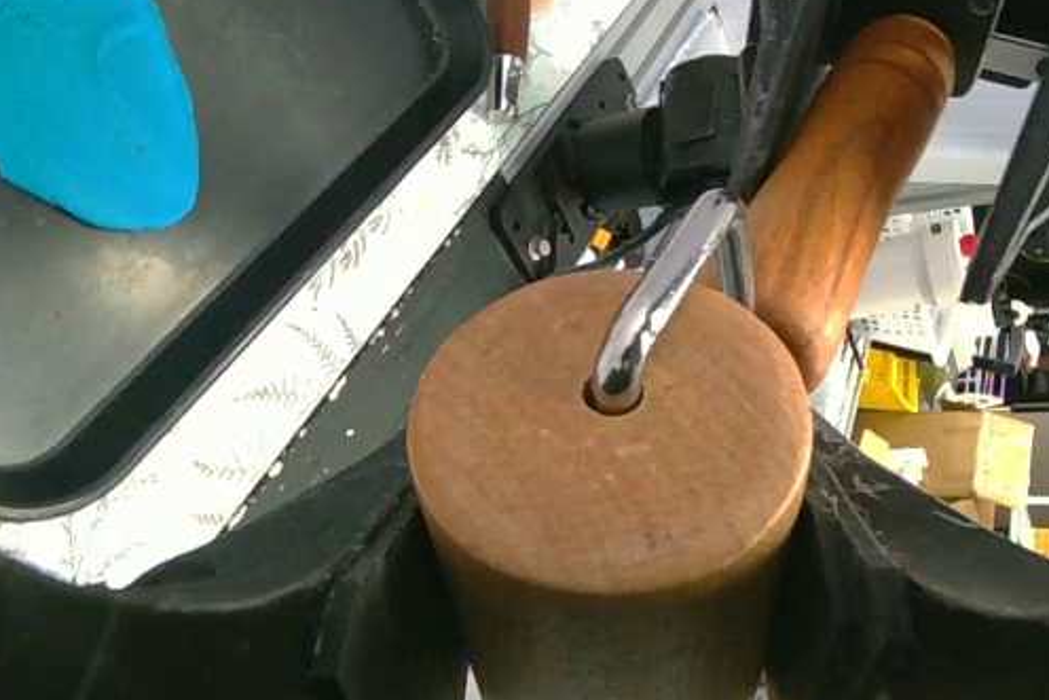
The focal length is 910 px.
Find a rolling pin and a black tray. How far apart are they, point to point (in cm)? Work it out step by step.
Rolling pin: pixel (610, 489), depth ≈ 8.3 cm
Black tray: pixel (13, 335), depth ≈ 30.2 cm
Gap in the image plane ≈ 20.8 cm
Depth gap = 30.2 − 8.3 = 21.9 cm
Total distance = √(gap in the image plane² + depth gap²) = √(20.8² + 21.9²) = 30.2 cm
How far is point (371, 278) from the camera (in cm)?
44.7
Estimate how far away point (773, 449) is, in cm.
8.6
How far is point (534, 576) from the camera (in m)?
0.078
